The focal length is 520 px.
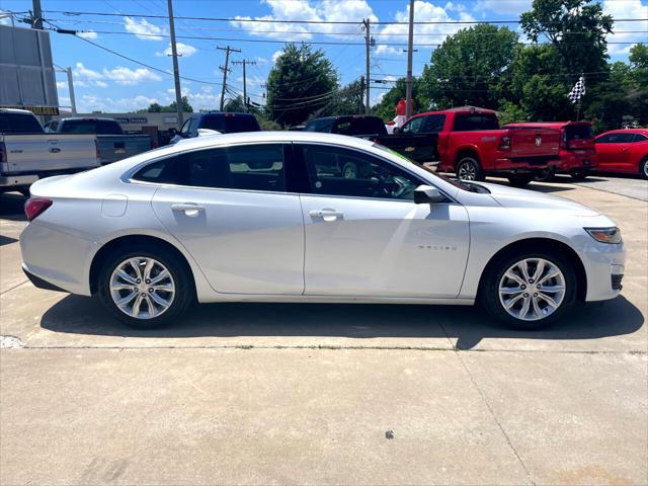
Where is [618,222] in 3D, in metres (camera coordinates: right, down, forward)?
(5.03, -0.35, 8.83)

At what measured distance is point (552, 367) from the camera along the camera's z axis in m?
3.68

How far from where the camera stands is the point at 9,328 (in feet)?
14.2

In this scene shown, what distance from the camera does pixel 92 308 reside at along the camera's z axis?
476 centimetres

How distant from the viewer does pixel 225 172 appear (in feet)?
13.8

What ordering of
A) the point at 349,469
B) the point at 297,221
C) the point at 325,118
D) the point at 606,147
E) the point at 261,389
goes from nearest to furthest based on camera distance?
1. the point at 349,469
2. the point at 261,389
3. the point at 297,221
4. the point at 325,118
5. the point at 606,147

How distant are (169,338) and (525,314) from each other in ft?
9.44

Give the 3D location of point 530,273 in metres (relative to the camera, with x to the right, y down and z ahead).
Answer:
(1.65, 0.25, 4.14)

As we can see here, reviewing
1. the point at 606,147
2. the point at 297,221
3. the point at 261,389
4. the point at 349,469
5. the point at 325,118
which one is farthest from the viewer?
the point at 606,147

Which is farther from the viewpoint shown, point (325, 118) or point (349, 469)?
point (325, 118)

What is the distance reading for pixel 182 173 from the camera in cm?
418

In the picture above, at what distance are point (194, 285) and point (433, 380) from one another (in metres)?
2.01

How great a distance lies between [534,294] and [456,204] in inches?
38.2

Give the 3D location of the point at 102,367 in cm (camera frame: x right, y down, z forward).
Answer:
(-156, 87, 364)

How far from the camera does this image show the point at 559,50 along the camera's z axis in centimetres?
5609

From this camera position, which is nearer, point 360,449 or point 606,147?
point 360,449

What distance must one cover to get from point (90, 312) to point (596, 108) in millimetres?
46527

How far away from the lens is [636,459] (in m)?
2.70

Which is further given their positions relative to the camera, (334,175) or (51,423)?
(334,175)

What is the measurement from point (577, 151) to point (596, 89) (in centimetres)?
3977

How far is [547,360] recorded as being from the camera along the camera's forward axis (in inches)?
148

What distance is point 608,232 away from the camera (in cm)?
417

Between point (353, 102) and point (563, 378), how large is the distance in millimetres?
70746
